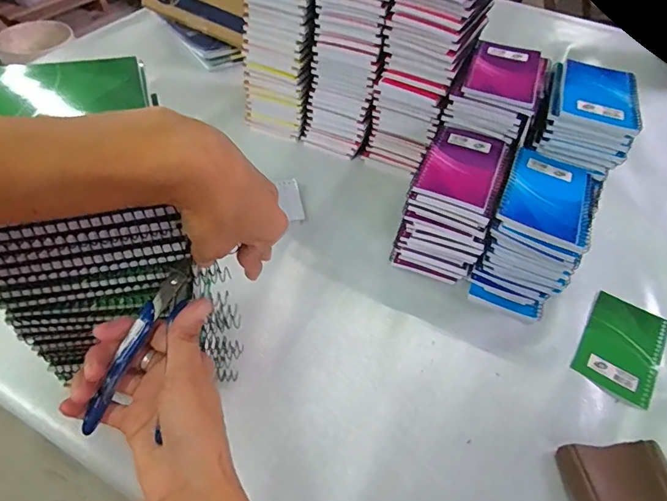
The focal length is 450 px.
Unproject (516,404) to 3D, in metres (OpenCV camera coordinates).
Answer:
(0.186, 0.156, 0.457)

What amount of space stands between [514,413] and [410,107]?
1.276 ft

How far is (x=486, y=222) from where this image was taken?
0.48 meters

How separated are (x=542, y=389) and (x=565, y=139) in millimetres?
285

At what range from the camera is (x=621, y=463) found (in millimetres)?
398

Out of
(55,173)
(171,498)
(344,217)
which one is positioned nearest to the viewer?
(55,173)

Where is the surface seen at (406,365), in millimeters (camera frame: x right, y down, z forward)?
(78, 122, 476)

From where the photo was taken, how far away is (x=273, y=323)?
49.7 cm

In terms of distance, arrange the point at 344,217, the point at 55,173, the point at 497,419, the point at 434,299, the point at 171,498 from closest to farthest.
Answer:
the point at 55,173
the point at 171,498
the point at 497,419
the point at 434,299
the point at 344,217

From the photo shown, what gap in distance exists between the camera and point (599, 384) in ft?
1.57

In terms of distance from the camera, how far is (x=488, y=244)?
1.662 ft

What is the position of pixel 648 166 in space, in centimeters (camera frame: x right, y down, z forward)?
(50.4, -13.4, 71.9)

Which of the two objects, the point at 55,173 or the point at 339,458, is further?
the point at 339,458

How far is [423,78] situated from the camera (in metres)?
0.56

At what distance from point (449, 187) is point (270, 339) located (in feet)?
0.85

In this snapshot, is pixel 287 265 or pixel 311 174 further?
pixel 311 174

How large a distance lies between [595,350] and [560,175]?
0.20 metres

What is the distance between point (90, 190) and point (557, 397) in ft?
1.52

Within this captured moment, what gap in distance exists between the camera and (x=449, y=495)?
1.316 ft

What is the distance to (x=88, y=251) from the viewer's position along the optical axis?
297 millimetres

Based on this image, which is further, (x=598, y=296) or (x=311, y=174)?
(x=311, y=174)

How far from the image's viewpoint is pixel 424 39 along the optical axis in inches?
20.81

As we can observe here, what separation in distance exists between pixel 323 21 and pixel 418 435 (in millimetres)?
496
